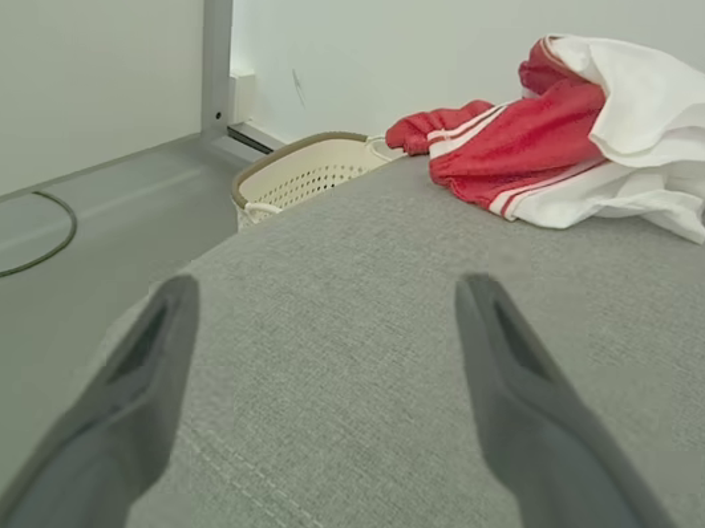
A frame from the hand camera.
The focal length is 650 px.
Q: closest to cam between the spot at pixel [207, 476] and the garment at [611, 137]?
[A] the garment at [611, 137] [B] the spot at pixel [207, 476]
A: B
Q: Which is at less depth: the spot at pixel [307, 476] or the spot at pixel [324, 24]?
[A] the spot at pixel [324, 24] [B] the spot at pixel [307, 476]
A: B
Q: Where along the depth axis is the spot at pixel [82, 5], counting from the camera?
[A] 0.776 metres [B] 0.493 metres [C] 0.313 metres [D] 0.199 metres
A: A
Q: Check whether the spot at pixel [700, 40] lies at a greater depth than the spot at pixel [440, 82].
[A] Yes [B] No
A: B
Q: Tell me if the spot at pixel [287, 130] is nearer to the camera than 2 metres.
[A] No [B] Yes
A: B
